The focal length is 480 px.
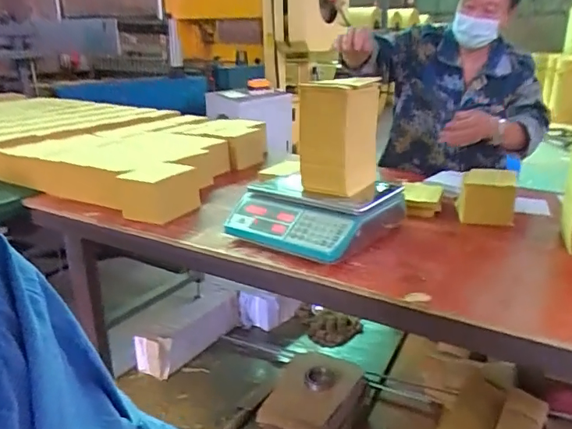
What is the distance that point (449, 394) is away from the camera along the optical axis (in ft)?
3.758

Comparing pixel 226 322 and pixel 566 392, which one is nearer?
pixel 566 392

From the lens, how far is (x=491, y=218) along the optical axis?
116.6cm

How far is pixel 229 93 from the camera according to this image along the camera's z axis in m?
2.662

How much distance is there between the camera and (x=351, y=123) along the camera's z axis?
3.668 feet

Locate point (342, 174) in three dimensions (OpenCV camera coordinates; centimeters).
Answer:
(12.5, -8.9, 106.6)

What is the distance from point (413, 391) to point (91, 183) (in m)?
0.977

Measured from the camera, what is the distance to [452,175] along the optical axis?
1.492m

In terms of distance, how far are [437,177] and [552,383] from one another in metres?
0.672

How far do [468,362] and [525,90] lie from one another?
897mm

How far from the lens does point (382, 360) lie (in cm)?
151.9

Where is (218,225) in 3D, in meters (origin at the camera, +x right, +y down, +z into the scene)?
(-0.143, 0.023, 1.042)

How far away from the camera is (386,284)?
2.903 ft

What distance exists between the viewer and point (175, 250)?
1.037 metres

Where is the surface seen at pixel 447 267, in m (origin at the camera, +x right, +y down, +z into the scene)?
(0.313, 0.102, 0.917)

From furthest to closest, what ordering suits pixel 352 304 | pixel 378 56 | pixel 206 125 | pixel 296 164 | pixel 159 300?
pixel 159 300
pixel 206 125
pixel 378 56
pixel 296 164
pixel 352 304

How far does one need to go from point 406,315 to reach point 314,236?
0.243m

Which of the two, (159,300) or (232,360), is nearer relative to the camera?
(232,360)

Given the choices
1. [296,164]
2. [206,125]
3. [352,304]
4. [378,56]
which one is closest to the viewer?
[352,304]

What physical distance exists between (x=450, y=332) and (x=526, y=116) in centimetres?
95.7

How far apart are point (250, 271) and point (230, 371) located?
63.5 cm

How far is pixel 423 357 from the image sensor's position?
1.339 metres
